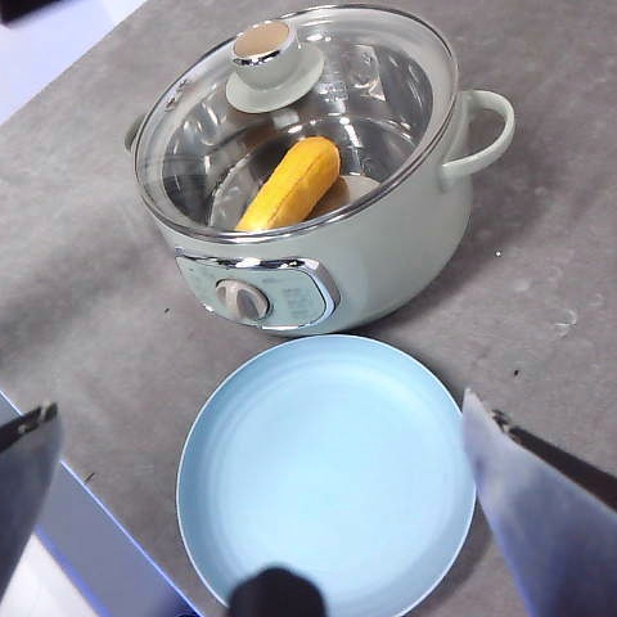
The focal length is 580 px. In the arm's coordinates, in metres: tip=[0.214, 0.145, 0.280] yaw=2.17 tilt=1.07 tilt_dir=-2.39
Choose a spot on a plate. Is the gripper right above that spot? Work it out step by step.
Plate: at (324, 468)
Spot straight below the gripper: below the picture
Gap right in the picture ≈ -0.029 m
Gap up in the picture ≈ 0.100 m
Picture right, in the arm's axes = (cos(yaw), sin(yaw)) = (cos(2.17), sin(2.17)) = (-0.564, 0.826)
Picture up, in the arm's axes = (-sin(yaw), cos(yaw)) = (-0.826, -0.564)
Move = gap right * picture right + gap up * picture up = -0.029 * (-0.564, 0.826) + 0.100 * (-0.826, -0.564) = (-0.066, -0.080) m
Target = tip + move = (0.214, 0.145) + (-0.066, -0.080) = (0.148, 0.065) m
Distance to move = sqrt((-0.066)^2 + (-0.080)^2) = 0.104 m
Lined up (within 0.02 m)? 0.104 >= 0.02, so no
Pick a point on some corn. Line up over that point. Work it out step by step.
Corn: at (306, 170)
Spot straight below the gripper: below the picture
Gap right in the picture ≈ -0.014 m
Gap up in the picture ≈ 0.305 m
Picture right, in the arm's axes = (cos(yaw), sin(yaw)) = (cos(2.17), sin(2.17)) = (-0.564, 0.826)
Picture up, in the arm's axes = (-sin(yaw), cos(yaw)) = (-0.826, -0.564)
Move = gap right * picture right + gap up * picture up = -0.014 * (-0.564, 0.826) + 0.305 * (-0.826, -0.564) = (-0.244, -0.184) m
Target = tip + move = (0.214, 0.145) + (-0.244, -0.184) = (-0.030, -0.039) m
Distance to move = sqrt((-0.244)^2 + (-0.184)^2) = 0.306 m
Lined up to begin with (within 0.02 m)? 0.306 >= 0.02, so no
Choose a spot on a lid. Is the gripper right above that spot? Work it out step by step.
Lid: at (361, 76)
Spot straight below the gripper: below the picture
Gap right in the picture ≈ 0.039 m
Gap up in the picture ≈ 0.381 m
Picture right, in the arm's axes = (cos(yaw), sin(yaw)) = (cos(2.17), sin(2.17)) = (-0.564, 0.826)
Picture up, in the arm's axes = (-sin(yaw), cos(yaw)) = (-0.826, -0.564)
Move = gap right * picture right + gap up * picture up = 0.039 * (-0.564, 0.826) + 0.381 * (-0.826, -0.564) = (-0.337, -0.183) m
Target = tip + move = (0.214, 0.145) + (-0.337, -0.183) = (-0.123, -0.038) m
Distance to move = sqrt((-0.337)^2 + (-0.183)^2) = 0.383 m
Lined up (within 0.02 m)? 0.383 >= 0.02, so no
